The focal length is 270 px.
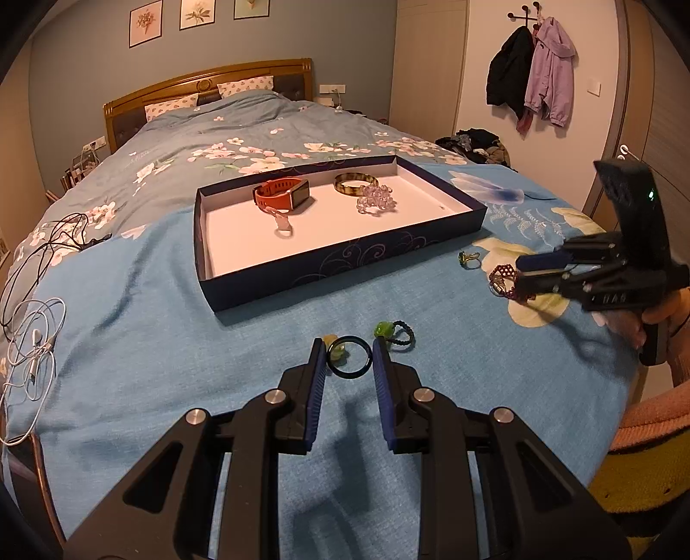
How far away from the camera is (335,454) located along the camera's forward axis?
4.60 inches

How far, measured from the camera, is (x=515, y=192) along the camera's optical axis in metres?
0.385

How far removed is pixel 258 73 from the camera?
154.6 cm

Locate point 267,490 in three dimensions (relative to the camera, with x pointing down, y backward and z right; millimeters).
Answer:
(48, -44, -18)

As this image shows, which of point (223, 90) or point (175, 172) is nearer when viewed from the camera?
point (175, 172)

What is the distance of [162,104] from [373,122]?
1585 millimetres

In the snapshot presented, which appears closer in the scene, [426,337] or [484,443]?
[484,443]

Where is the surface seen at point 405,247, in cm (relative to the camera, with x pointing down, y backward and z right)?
(-2.8, -24.0, 5.3)

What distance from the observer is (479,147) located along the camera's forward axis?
143.5 centimetres

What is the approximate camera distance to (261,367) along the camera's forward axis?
0.503 feet

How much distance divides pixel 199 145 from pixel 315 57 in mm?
1809

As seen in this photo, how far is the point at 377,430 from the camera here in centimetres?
12.8

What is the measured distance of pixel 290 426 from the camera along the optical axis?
70 mm

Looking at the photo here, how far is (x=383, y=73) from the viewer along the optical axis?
202.4cm

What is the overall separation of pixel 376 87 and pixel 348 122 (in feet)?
5.052

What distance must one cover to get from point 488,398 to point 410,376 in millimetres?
91

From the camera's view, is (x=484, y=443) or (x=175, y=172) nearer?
(x=484, y=443)

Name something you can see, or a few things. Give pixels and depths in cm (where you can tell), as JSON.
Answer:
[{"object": "clear bead bracelet", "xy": [375, 200]}, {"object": "dark blue tray", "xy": [343, 259], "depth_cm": 21.2}, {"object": "small clear ring", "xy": [283, 224]}, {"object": "tortoiseshell bangle", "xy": [355, 181]}, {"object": "orange watch", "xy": [280, 194]}, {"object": "dark ring", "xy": [350, 374]}]
